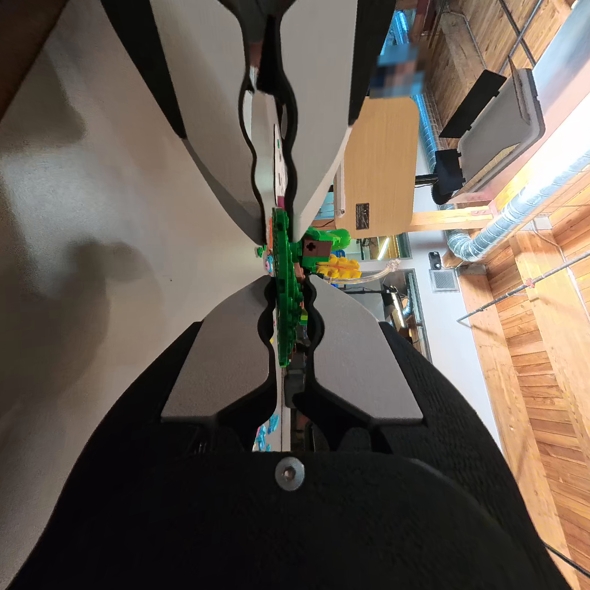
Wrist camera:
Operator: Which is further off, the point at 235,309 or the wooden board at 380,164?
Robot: the wooden board at 380,164
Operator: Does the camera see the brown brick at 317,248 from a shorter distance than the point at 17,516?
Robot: no
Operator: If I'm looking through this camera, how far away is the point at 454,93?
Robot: 454.4 cm
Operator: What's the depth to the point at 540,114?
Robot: 65.1 cm
